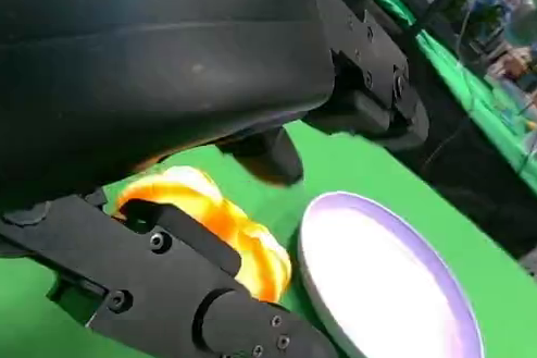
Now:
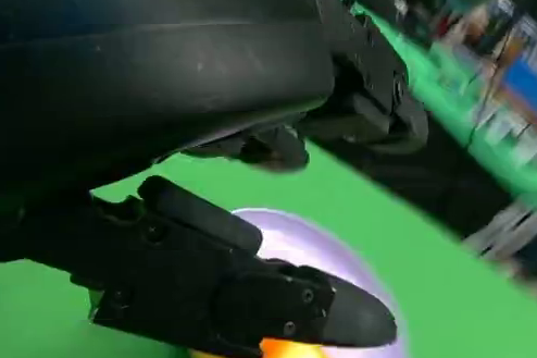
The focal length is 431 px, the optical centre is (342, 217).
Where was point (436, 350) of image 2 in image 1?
[500, 350]
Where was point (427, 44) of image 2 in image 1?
[482, 73]
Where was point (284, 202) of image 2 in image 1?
[367, 196]
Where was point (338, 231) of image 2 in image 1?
[412, 229]
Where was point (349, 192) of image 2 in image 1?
[418, 197]
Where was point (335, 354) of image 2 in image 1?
[419, 333]
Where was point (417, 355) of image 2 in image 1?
[485, 350]
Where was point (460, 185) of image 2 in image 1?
[507, 210]
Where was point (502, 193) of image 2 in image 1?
out of view
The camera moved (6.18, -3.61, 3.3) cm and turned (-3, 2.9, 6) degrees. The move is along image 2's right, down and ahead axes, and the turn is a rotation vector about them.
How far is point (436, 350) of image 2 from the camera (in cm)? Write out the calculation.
Same point in image 1: (500, 350)
Lens distortion: small
With the camera's turn undone = (500, 350) rotated by (3, -2.9, -6) degrees = (485, 308)
Disparity in x = 485 - 436 = 49 px
Pixels from centre = 485 - 342 = 143 px
Depth = (focal length * move right - pixels from centre * move ahead) / disparity = (431 * 6.18 - 143 * 3.3) / 49 = (2663.58 - 471.9) / 49 = 2191.68 / 49 = 44.7 cm
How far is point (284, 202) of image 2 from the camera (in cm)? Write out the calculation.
Same point in image 1: (367, 196)
Lens distortion: small
With the camera's turn undone = (367, 196) rotated by (3, -2.9, -6) degrees = (342, 172)
Disparity in x = 342 - 284 = 58 px
Pixels from centre = 342 - 342 = 0 px
Depth = (focal length * move right - pixels from centre * move ahead) / disparity = (431 * 6.18 - 0 * 3.3) / 58 = (2663.58 - 0) / 58 = 2663.58 / 58 = 45.9 cm
